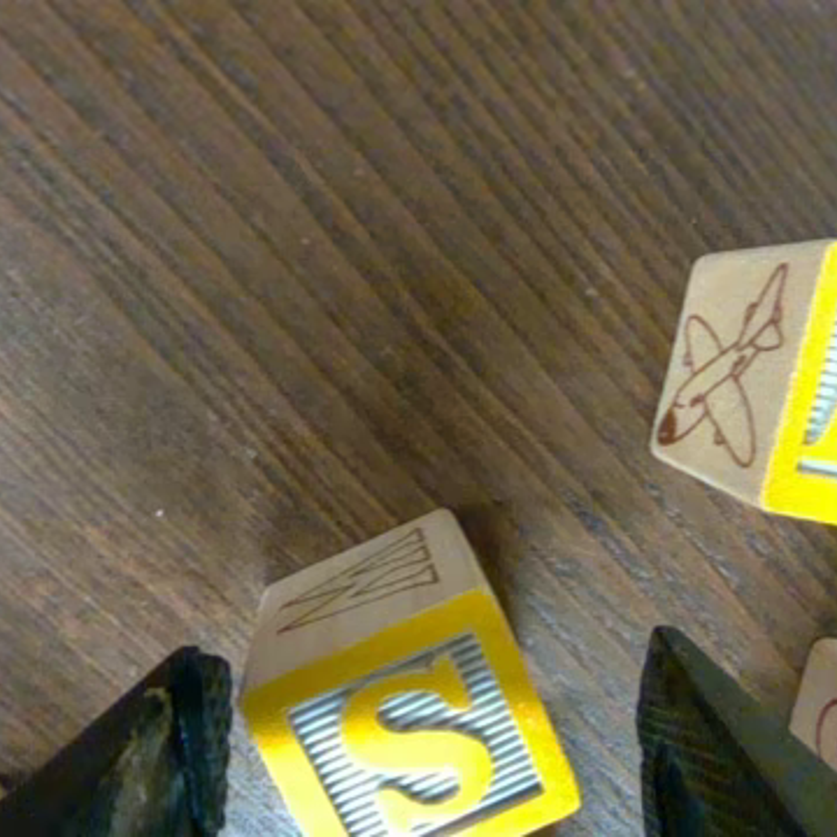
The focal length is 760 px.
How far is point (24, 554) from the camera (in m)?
0.107
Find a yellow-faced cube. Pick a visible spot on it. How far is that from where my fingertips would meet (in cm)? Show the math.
Where the fingertips would meet: pixel (401, 687), depth ≈ 9.5 cm
Yellow-faced cube: pixel (394, 712), depth ≈ 8.1 cm
Forward = object depth - fingertip depth = 8.1 - 9.5 = -1.4 cm
Right of the fingertips ≈ -0.1 cm
Down from the fingertips ≈ -0.2 cm
Total distance = √(forward² + right² + down²) = √((-1.4)² + (-0.1)² + (-0.2)²) = 1.4 cm
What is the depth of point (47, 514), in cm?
10.7
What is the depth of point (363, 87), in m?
0.101
